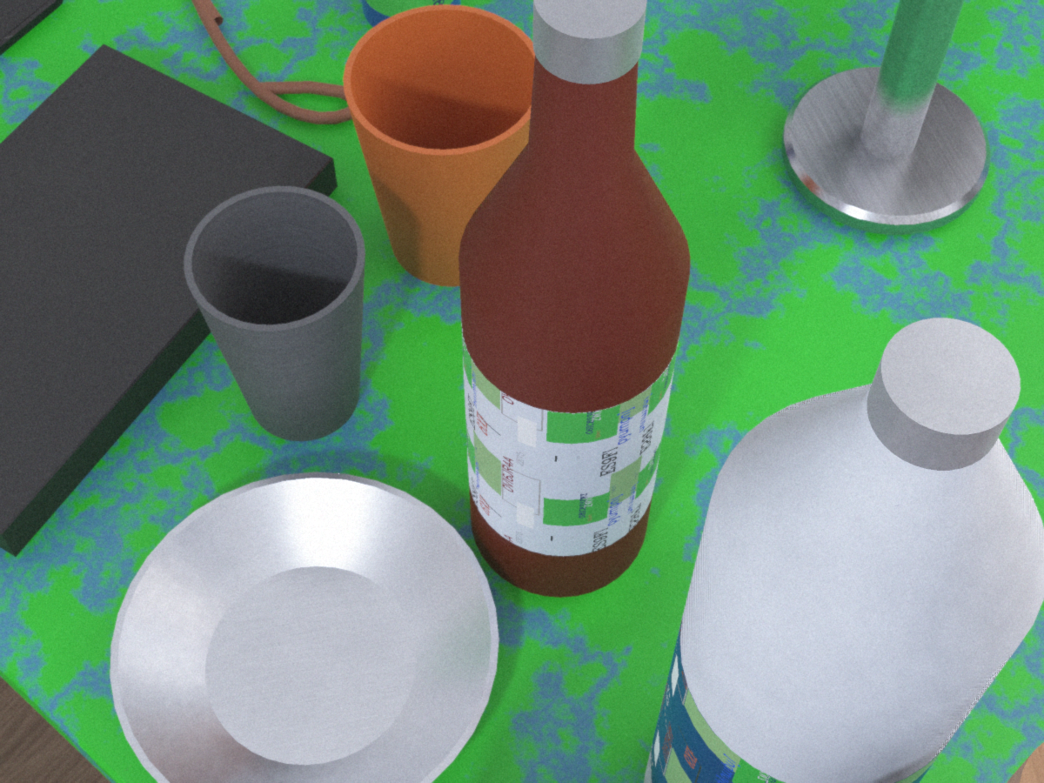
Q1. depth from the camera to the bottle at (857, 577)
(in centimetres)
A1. About 36.5 cm

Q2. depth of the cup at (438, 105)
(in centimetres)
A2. About 71.3 cm

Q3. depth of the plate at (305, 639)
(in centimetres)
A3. About 63.1 cm

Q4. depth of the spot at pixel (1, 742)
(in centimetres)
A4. About 143.3 cm

